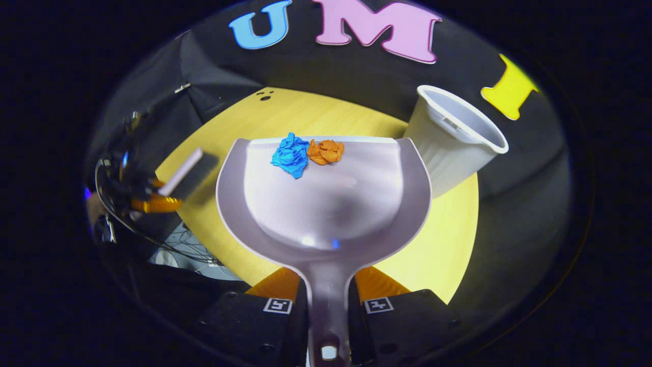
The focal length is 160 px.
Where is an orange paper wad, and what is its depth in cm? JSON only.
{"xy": [324, 153], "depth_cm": 17.2}
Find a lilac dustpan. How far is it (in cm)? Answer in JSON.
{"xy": [327, 222], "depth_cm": 15.6}
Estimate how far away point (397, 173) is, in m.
0.17
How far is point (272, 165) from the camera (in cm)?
17.8
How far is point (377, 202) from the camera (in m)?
0.16
